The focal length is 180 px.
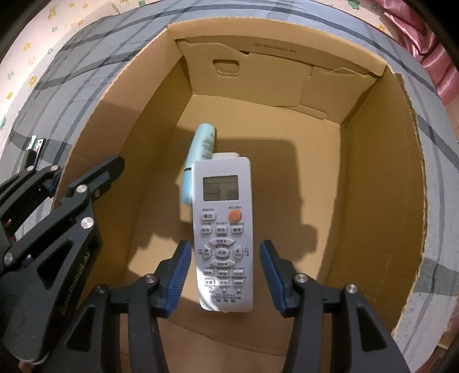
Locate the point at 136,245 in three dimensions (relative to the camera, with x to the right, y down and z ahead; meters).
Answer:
(-0.100, 0.052, 0.174)

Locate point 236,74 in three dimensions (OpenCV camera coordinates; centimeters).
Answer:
(1.0, -14.0, 16.1)

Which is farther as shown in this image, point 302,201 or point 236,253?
point 302,201

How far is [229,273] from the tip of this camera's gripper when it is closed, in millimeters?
21

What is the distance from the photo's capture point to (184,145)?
0.630 feet

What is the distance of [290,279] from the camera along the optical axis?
0.076 metres

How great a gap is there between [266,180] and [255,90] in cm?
10.8

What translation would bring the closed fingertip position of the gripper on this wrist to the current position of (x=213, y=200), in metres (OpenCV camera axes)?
(-0.011, -0.036, 0.003)

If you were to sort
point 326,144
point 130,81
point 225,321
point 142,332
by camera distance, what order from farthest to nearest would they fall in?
point 326,144
point 225,321
point 130,81
point 142,332

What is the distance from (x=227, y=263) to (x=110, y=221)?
0.110 meters

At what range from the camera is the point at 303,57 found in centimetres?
11.0

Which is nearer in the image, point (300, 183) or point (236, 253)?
point (236, 253)

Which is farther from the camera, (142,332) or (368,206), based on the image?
(368,206)

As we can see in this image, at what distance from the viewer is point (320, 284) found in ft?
0.472

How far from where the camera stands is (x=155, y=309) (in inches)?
2.41

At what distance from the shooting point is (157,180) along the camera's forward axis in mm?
186

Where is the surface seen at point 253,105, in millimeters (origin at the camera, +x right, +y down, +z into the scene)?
(33, -116, 194)

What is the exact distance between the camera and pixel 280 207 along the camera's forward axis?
0.166 meters

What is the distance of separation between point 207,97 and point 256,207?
0.158m

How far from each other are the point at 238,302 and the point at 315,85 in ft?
0.722

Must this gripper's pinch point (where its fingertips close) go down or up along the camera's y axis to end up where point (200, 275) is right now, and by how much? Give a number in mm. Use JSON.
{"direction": "down", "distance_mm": 26}

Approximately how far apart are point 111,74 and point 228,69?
1.047ft

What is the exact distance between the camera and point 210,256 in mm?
132

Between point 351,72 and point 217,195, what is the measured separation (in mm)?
171

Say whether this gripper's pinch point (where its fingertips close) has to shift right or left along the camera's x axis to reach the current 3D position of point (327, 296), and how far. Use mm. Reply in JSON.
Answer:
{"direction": "right", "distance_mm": 48}

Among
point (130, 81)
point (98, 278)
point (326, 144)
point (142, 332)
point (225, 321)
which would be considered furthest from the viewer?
point (326, 144)

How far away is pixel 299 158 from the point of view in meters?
0.173
